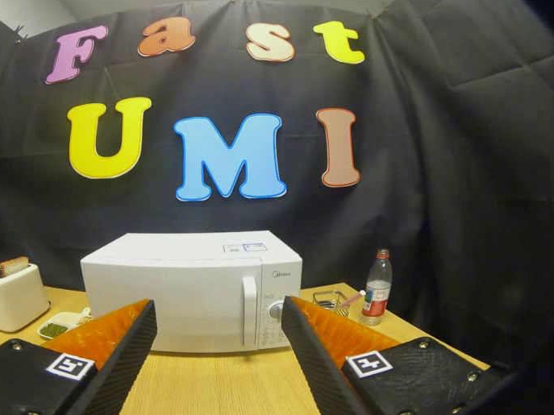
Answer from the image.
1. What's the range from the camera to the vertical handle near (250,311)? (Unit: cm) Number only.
42.5
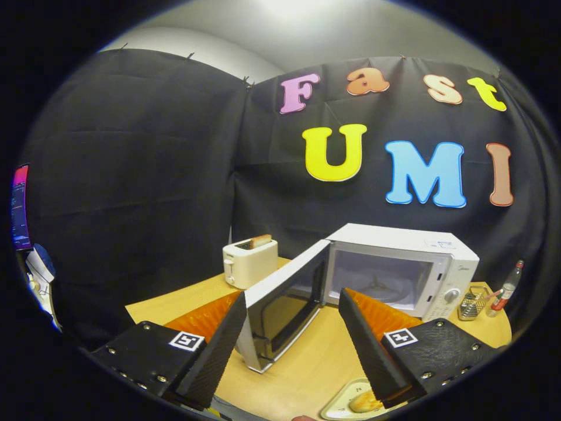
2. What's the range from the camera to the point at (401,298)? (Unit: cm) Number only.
41.5
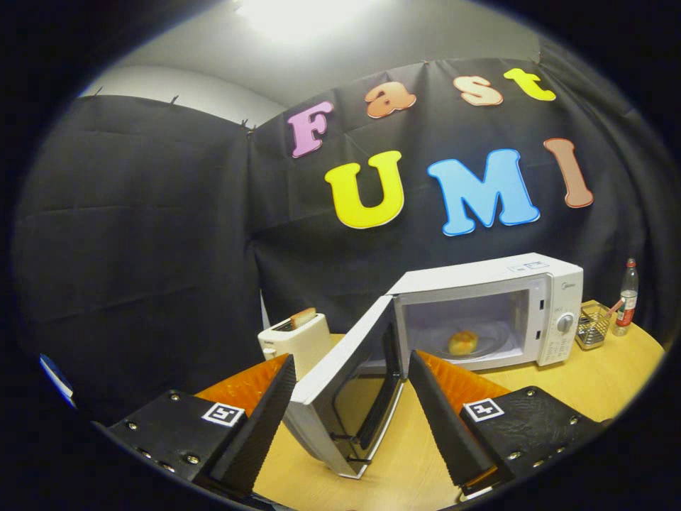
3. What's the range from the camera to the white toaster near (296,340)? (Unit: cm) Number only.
52.2
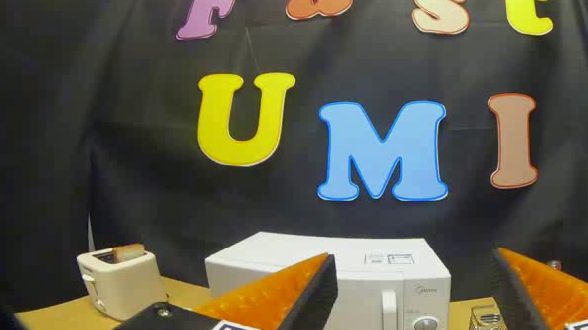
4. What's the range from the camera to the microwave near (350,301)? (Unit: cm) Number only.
44.6
